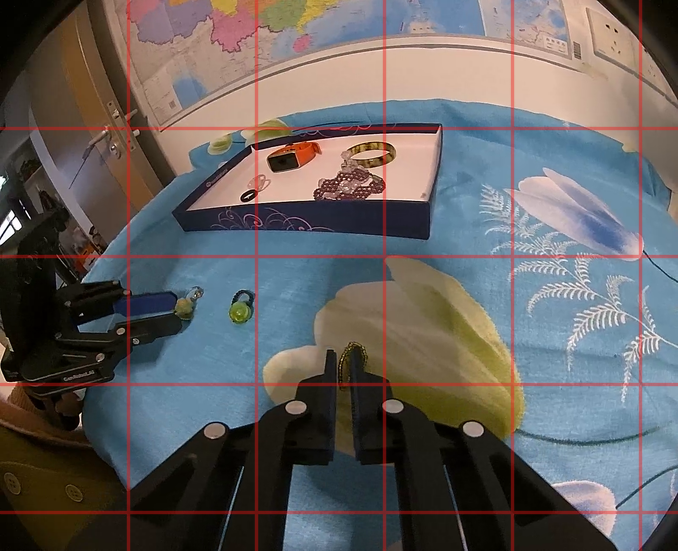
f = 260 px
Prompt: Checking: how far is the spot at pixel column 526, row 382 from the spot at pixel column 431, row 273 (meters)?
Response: ~0.087 m

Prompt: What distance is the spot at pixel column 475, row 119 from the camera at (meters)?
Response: The camera is 0.269 m from the spot at pixel column 475, row 119.

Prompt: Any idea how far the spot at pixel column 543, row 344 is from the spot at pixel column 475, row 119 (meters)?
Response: Just about 0.328 m.

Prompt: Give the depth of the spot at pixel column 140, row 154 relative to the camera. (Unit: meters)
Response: Looks like 0.447 m.

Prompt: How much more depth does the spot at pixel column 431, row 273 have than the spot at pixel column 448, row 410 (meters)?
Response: The spot at pixel column 431, row 273 sits 0.052 m further back.

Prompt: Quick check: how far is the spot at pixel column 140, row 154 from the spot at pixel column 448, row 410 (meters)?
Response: ~0.779 m

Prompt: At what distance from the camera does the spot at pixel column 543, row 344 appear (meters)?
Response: I'd estimate 0.106 m.

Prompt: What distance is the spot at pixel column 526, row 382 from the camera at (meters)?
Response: Roughly 0.098 m.

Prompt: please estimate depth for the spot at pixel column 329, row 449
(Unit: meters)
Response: The depth is 0.065 m.

